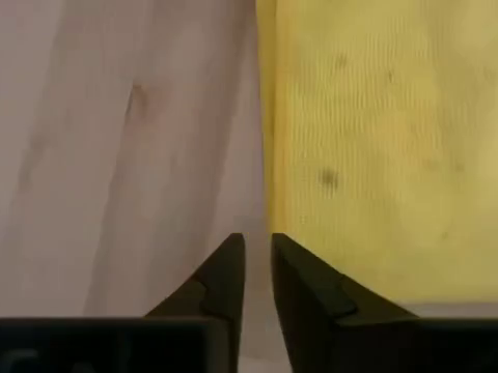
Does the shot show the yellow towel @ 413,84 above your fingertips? yes
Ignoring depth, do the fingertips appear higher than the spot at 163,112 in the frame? no
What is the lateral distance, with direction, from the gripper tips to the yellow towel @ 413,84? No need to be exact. 7 centimeters right
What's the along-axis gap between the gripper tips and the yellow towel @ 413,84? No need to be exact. 5 centimeters
